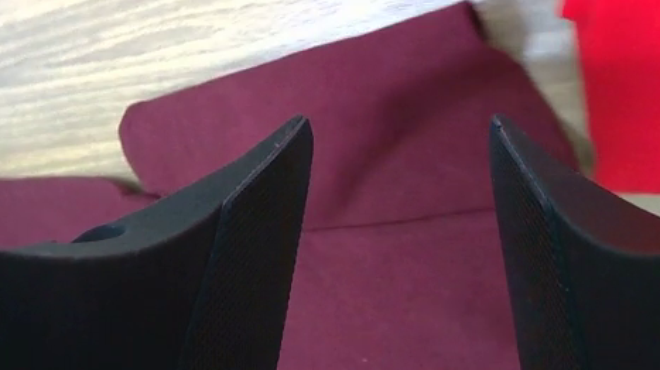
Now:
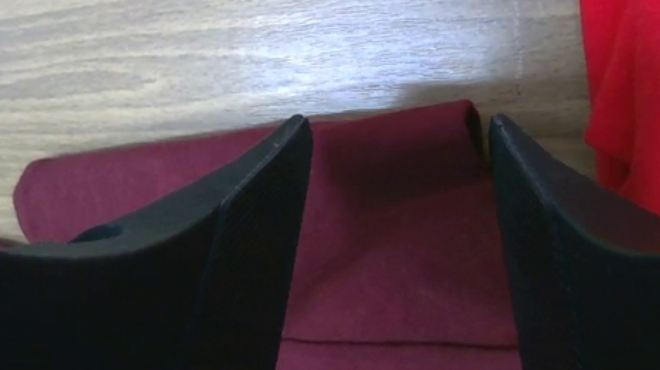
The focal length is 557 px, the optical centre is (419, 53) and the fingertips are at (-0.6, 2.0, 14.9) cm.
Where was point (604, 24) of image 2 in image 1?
out of view
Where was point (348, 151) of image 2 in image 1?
[378, 65]
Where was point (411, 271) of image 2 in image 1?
[439, 153]
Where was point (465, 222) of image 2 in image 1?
[478, 104]
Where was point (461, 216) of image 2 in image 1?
[474, 99]
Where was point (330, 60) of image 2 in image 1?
out of view
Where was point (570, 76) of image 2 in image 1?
out of view
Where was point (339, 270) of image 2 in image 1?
[379, 160]
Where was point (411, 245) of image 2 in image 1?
[436, 131]
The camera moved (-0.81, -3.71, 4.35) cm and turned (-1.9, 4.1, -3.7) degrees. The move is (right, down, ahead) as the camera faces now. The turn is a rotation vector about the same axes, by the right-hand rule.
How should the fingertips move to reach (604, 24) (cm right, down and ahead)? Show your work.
Same point in image 1: out of view, so can't triangulate
Estimated depth ≈ 14.8 cm
Right of the camera = (x - centre x) × depth / focal length = (604 - 419) × 14.8 / 557 = 4.9 cm
Down from the camera = (y - centre y) × depth / focal length = (24 - 53) × 14.8 / 557 = -0.8 cm
From the fingertips = (right, down, depth) - fingertips = (4.9, -0.8, 14.8) - (-0.6, 2.0, 14.9) = (5.5, -2.8, -0.1) cm
Is that point where the fingertips would close? no
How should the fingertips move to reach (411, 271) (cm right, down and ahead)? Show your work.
Same point in image 1: (439, 153)
Lens distortion: small
Corrected for the turn = (439, 153) rotated by (1.9, -4.1, 3.7) degrees = (393, 134)
Disparity in y = 134 - 271 = -137 px
Pixels from centre = 134 - 53 = 81 px
Depth = (focal length × move down - pixels from centre × move ahead) / disparity = (557 × (-3.71) - 81 × 4.35) / (-137) = (-2066.47 - 352.35) / (-137) = -2418.82 / (-137) = 17.7 cm
Right of the camera = (x - centre x) × depth / focal length = (411 - 419) × 17.7 / 557 = -0.3 cm
Down from the camera = (y - centre y) × depth / focal length = (271 - 53) × 17.7 / 557 = 6.9 cm
From the fingertips = (right, down, depth) - fingertips = (-0.3, 6.9, 17.7) - (-0.6, 2.0, 14.9) = (0.3, 4.9, 2.8) cm
Is that point where the fingertips would close? no
